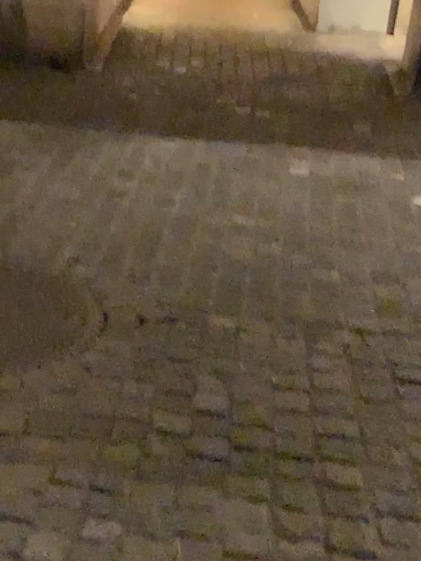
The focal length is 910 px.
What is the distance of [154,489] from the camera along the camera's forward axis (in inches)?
79.6

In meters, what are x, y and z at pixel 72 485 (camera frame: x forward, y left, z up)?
(2.00, 0.30, -0.45)

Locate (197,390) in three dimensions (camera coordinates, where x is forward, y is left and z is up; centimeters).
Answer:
(243, 3, -29)

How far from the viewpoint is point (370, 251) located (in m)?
3.41

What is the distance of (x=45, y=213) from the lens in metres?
3.50

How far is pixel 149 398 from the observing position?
93.1 inches

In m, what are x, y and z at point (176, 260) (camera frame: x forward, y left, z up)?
(3.21, 0.12, 0.07)

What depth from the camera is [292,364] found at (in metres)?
2.62

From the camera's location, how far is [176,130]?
180 inches

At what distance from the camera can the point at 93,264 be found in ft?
10.3

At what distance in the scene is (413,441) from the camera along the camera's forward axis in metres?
2.31

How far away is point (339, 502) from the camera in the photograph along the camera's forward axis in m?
2.05
